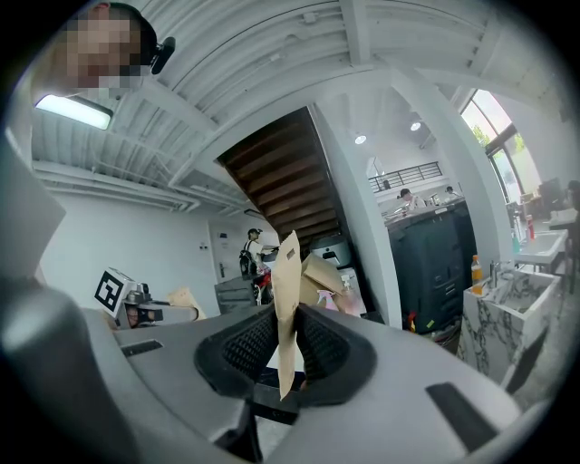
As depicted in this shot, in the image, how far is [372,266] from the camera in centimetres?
111.1

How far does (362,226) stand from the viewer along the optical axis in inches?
44.94

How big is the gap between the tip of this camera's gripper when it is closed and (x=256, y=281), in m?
1.13

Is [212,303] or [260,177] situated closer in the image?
[260,177]

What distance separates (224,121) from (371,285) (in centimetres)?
248.0

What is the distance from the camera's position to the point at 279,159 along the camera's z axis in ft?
5.65

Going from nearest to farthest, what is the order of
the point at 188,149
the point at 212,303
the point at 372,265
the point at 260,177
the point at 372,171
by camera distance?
the point at 372,265 → the point at 188,149 → the point at 260,177 → the point at 212,303 → the point at 372,171

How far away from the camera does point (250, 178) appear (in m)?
1.98

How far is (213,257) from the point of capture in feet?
8.75

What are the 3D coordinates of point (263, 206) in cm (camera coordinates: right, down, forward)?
(-48.3, -48.3, 235.9)

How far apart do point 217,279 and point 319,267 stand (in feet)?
8.22

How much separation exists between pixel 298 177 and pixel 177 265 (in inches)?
99.20

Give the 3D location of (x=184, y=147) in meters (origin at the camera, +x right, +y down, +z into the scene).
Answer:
(-1.409, -1.147, 1.366)

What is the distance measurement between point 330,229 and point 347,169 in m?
1.76

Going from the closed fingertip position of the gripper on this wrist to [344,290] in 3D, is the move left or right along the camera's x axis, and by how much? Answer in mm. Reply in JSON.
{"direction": "right", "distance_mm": 281}

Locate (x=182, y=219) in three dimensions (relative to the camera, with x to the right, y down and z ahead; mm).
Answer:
(-2094, -268, 2247)

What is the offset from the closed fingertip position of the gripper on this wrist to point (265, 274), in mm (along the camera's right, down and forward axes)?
(-233, 343, 1184)

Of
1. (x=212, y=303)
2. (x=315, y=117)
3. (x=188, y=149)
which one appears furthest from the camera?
(x=212, y=303)

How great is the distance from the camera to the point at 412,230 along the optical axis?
0.80 meters

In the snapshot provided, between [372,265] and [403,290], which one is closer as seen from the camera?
[403,290]

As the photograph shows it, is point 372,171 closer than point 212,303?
No

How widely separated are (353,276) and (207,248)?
8.915 ft

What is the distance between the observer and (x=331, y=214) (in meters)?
2.52

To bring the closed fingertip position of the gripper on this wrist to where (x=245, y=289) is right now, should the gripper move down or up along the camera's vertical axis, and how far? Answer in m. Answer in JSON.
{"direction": "down", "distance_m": 0.437}

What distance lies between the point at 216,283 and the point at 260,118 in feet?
9.49

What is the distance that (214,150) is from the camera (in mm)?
1415

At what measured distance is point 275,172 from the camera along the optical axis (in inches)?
76.42
